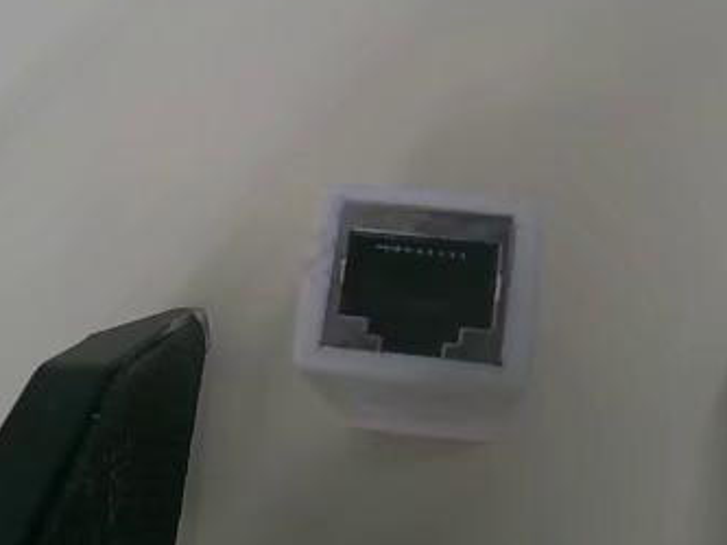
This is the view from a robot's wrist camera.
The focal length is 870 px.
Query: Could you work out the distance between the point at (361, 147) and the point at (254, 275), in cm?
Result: ~2.3cm
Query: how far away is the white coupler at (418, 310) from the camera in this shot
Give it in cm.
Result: ~8.5cm
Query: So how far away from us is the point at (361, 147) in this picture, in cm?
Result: ~11.7cm
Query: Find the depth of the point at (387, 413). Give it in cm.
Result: ~9.5cm
